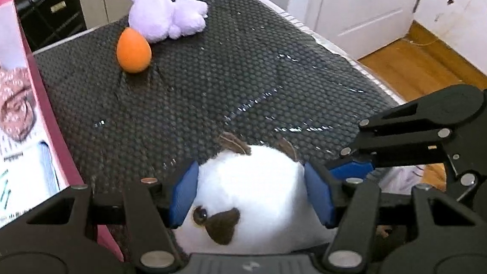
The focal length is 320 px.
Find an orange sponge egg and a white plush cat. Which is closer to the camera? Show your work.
Orange sponge egg: pixel (133, 51), depth ≈ 33.4 cm
White plush cat: pixel (252, 192), depth ≈ 14.7 cm
Compare the depths: 14.7 < 33.4
Closer to the camera: white plush cat
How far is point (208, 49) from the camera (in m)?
0.392
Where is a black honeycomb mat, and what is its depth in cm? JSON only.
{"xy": [245, 81], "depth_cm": 36.1}
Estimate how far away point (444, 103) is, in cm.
17.1
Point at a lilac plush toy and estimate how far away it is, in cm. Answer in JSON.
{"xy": [165, 18], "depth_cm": 38.4}
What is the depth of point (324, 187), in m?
0.122
